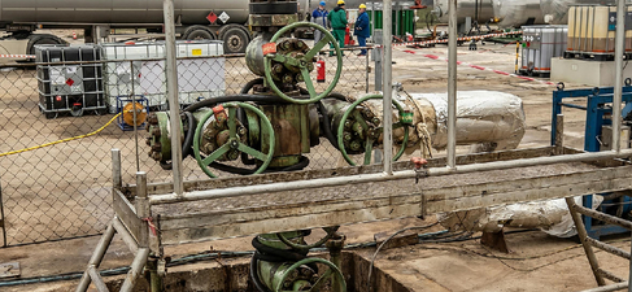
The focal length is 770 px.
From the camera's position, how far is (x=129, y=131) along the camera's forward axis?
477 inches

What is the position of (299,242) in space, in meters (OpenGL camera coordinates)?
(-0.10, -0.57, -4.62)

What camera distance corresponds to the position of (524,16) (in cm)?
2907

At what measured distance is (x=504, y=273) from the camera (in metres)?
5.66

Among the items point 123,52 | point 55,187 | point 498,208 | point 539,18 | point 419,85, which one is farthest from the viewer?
point 539,18

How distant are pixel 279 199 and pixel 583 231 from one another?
2.33 meters

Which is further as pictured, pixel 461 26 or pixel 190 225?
pixel 461 26

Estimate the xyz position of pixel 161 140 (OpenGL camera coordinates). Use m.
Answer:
(-0.86, 0.03, -4.27)

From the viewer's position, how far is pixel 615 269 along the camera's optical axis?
18.6 ft

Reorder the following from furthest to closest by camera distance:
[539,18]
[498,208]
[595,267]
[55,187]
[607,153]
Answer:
1. [539,18]
2. [55,187]
3. [498,208]
4. [595,267]
5. [607,153]

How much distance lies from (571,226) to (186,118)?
3.52 m

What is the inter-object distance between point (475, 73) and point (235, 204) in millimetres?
16998

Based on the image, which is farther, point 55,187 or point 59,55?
point 59,55

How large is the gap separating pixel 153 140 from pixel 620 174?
260 centimetres

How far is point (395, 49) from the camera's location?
26.5m

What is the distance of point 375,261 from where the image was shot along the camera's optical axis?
600 cm

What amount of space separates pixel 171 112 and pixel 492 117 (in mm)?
3881

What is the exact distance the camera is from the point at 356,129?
4.54m

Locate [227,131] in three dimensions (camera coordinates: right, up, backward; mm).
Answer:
(-487, 79, -4239)

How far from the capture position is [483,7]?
31879 millimetres

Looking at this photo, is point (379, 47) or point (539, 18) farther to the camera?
point (539, 18)

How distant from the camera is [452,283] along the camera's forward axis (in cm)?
548

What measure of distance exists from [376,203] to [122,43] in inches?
462
